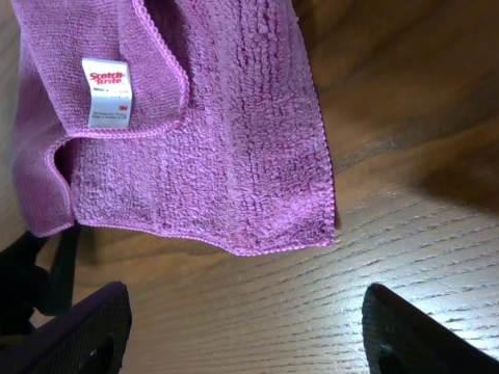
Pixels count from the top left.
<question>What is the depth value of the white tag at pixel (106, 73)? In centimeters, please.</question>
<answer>I'd estimate 15.9 centimeters.</answer>
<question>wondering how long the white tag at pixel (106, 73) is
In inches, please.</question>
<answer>close to 1.2 inches</answer>
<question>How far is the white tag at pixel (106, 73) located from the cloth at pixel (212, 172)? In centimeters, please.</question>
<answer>Roughly 6.9 centimeters in a straight line.</answer>
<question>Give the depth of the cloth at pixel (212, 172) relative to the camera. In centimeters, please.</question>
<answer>The depth is 15.9 centimeters.</answer>
